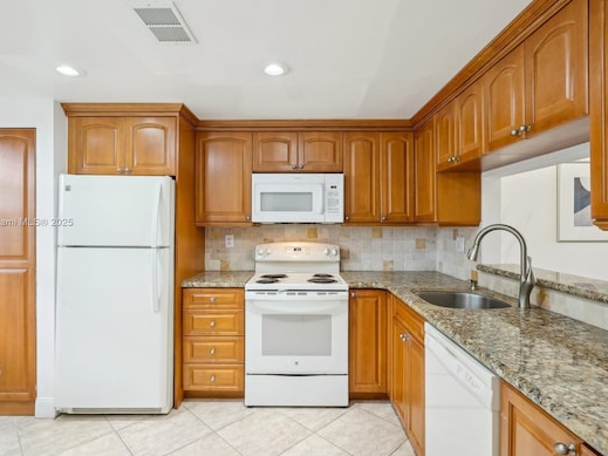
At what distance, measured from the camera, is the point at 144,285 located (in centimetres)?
223

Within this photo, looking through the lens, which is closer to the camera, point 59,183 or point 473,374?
point 473,374

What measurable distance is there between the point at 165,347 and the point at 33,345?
0.96 meters

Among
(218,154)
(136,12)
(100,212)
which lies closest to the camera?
(136,12)

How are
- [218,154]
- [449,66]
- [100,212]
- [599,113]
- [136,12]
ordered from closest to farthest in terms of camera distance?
[599,113] → [136,12] → [449,66] → [100,212] → [218,154]

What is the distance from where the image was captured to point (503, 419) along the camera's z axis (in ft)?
3.45

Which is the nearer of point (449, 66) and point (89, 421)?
point (449, 66)

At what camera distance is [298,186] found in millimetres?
2744

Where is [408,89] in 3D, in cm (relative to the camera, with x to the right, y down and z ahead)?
(69, -92, 217)

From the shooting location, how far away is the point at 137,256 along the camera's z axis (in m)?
2.23

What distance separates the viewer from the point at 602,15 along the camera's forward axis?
1046mm

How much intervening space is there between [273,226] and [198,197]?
0.74 meters

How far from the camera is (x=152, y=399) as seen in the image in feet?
7.45

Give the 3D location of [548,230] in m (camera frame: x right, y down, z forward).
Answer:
(1.79, 0.02, 2.42)

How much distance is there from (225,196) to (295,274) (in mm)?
942

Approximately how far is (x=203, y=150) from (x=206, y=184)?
11.7 inches

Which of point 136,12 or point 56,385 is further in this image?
point 56,385

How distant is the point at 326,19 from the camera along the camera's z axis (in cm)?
140

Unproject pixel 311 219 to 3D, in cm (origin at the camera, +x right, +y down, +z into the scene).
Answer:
(6, -7, 275)

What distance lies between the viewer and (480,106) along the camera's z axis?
178 cm

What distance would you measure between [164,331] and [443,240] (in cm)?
245

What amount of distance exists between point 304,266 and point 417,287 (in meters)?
1.08

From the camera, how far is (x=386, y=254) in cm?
314
